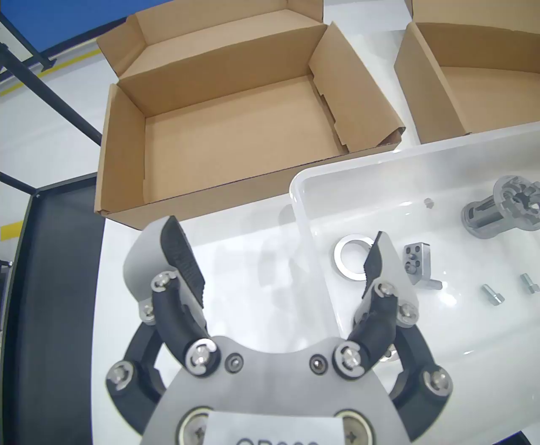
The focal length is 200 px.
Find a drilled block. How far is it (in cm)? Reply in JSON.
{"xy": [416, 259], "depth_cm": 20.1}
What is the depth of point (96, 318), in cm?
23.5
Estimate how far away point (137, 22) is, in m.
0.36
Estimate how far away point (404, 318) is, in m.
0.08
